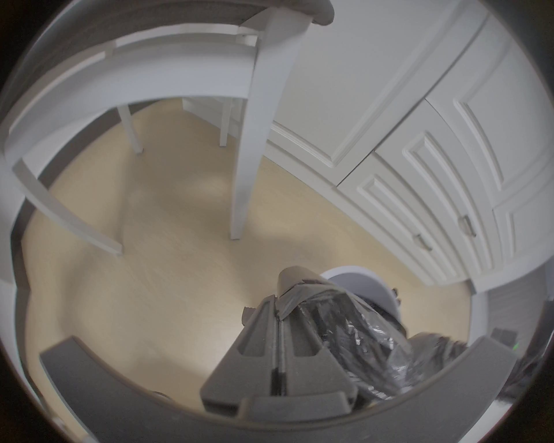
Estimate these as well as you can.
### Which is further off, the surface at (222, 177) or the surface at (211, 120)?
the surface at (211, 120)

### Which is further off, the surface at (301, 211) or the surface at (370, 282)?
the surface at (301, 211)

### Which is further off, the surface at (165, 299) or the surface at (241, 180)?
the surface at (165, 299)

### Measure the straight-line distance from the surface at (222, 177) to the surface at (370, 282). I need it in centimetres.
~48.5 cm

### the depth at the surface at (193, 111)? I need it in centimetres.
~54.7 cm

